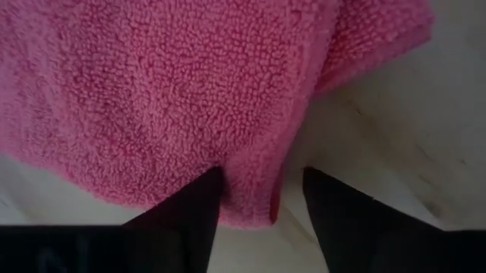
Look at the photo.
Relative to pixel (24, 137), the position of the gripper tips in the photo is lower.
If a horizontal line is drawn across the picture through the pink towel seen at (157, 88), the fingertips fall below it.
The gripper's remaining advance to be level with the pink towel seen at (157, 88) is 0.006 metres.
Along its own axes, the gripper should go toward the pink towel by 0.046 metres left and 0.040 metres up.
